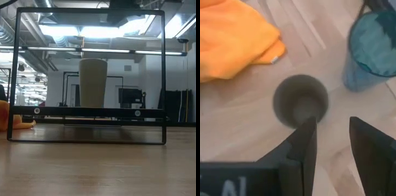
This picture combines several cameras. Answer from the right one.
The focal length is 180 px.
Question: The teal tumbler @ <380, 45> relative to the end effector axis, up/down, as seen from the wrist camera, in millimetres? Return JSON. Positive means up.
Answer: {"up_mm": 33}

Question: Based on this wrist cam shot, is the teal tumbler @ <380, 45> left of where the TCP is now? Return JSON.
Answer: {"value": false}

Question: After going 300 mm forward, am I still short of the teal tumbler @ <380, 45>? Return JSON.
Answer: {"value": false}

